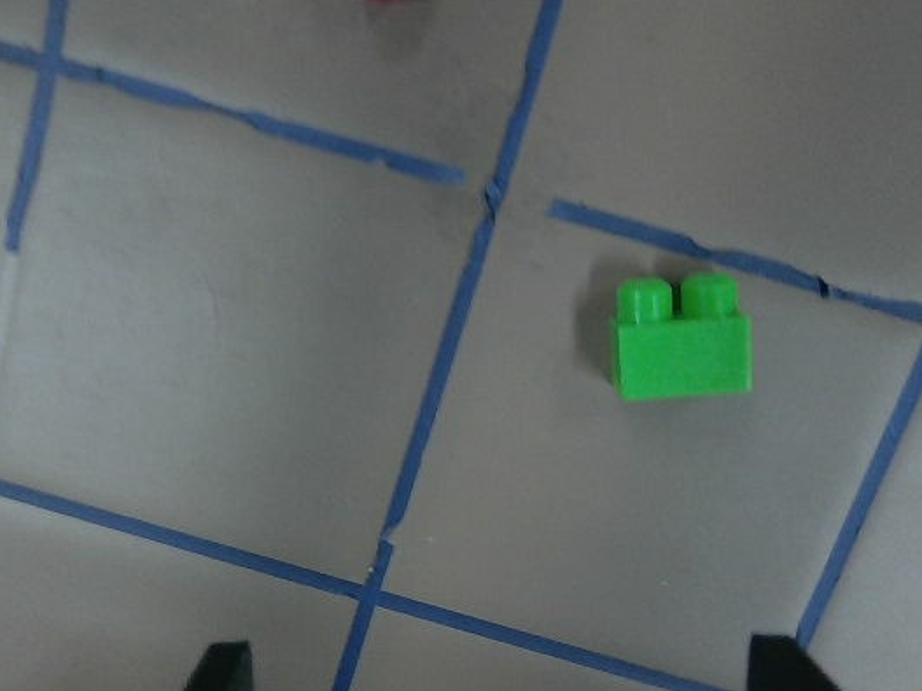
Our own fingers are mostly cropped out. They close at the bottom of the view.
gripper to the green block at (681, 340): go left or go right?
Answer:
Right
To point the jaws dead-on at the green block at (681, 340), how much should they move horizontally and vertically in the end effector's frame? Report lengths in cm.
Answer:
10.7 cm to the right; 4.4 cm up
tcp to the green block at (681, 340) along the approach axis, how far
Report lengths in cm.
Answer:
Roughly 24.2 cm
